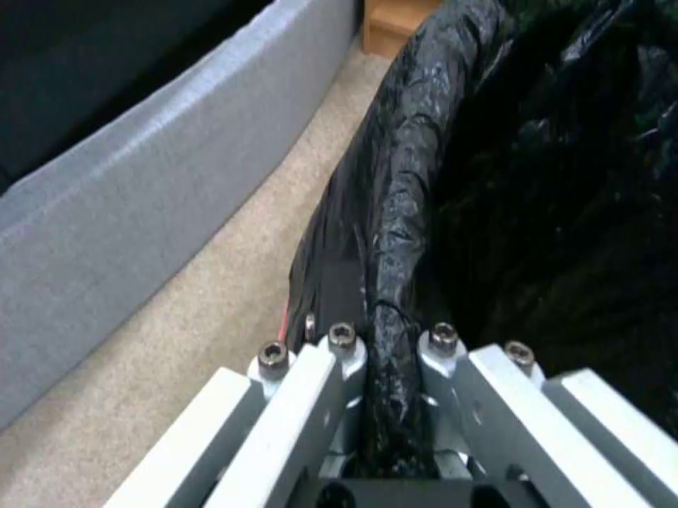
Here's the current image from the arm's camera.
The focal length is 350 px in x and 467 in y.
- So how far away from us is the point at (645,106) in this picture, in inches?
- It's roughly 6.5 in from the lens.
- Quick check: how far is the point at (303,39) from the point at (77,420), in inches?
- Best guess: 21.4 in.
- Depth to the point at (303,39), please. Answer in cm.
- Its depth is about 60.4 cm.
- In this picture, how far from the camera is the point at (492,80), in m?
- The point at (492,80) sits about 0.155 m away.
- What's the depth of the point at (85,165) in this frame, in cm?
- Estimated at 37.9 cm.
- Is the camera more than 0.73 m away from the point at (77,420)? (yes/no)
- no
